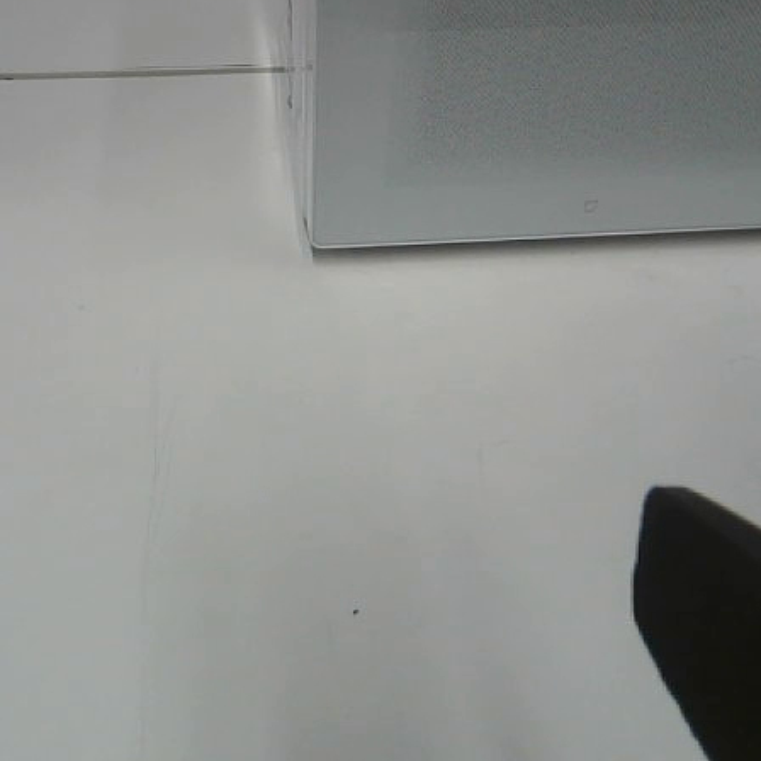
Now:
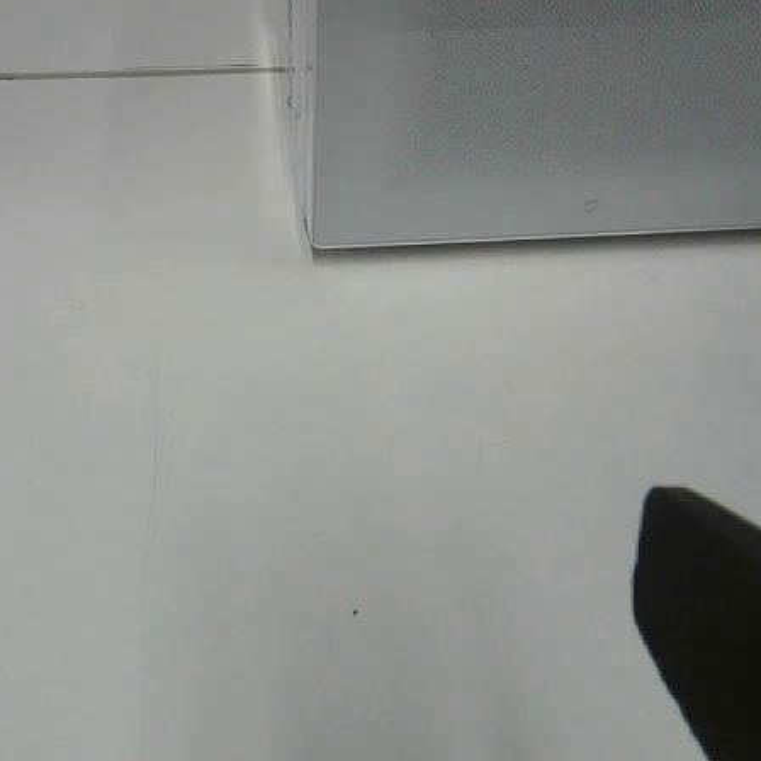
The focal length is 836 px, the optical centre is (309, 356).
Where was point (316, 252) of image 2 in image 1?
[317, 252]
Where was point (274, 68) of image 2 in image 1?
[274, 68]
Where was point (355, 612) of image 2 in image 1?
[355, 612]
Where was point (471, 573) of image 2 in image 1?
[470, 573]
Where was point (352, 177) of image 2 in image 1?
[352, 177]
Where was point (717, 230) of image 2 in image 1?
[718, 229]
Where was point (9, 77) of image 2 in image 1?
[9, 77]
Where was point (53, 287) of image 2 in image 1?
[53, 288]
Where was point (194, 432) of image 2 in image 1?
[194, 432]
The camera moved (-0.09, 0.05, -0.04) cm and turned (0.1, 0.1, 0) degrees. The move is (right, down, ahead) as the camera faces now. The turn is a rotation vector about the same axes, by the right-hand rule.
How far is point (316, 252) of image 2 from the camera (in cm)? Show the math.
Match in image 1: (317, 252)
Lens distortion: small
With the camera's turn undone = (317, 252) rotated by (-0.1, -0.1, 0) degrees = (316, 253)
Parallax in y = 253 - 252 = 1 px, too small to triangulate
Estimated depth: about 56.0 cm
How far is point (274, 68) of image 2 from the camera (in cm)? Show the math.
Match in image 1: (274, 68)
Lens distortion: small
With the camera's turn undone = (274, 68) rotated by (-0.1, -0.1, 0) degrees = (273, 70)
Parallax in y = 70 - 68 = 2 px, too small to triangulate
Estimated depth: about 71.4 cm
